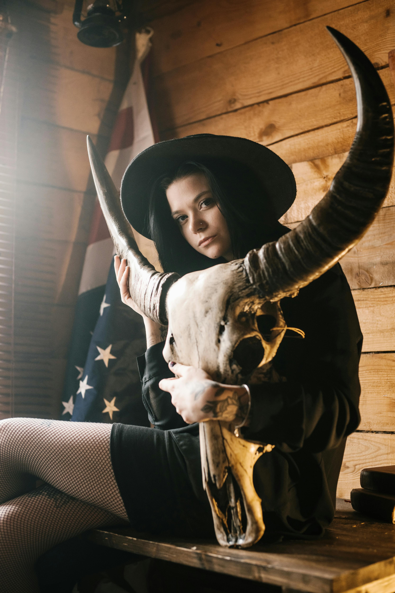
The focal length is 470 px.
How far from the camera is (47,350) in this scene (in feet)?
6.31

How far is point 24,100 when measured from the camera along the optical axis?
1.94m

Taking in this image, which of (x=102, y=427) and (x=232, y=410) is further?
(x=102, y=427)

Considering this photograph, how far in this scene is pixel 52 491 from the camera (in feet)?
3.49

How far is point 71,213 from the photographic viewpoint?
2.05 metres

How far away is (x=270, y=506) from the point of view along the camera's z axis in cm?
91

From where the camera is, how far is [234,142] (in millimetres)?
1087

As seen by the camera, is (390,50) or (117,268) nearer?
(117,268)

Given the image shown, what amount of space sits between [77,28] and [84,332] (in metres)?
1.36

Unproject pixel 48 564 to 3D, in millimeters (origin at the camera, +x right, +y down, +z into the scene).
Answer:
(-319, 574, 1014)

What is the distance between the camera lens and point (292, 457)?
95cm

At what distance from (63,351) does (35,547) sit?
1047 mm

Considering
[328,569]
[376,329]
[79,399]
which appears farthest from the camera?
[79,399]

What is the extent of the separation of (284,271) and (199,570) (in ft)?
2.54

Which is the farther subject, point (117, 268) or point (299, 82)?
point (299, 82)

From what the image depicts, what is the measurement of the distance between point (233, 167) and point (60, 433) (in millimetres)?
738

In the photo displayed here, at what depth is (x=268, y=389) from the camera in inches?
32.1

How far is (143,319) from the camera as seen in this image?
161 centimetres

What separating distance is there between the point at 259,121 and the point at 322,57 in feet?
1.00

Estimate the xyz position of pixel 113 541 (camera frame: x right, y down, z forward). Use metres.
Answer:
(-0.18, 0.51, 0.99)

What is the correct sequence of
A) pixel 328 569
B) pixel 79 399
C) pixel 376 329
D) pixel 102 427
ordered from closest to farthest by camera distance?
pixel 328 569, pixel 102 427, pixel 376 329, pixel 79 399

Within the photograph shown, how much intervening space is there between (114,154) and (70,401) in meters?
1.06

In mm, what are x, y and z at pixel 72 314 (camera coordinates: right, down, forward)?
(-535, 78, 2029)
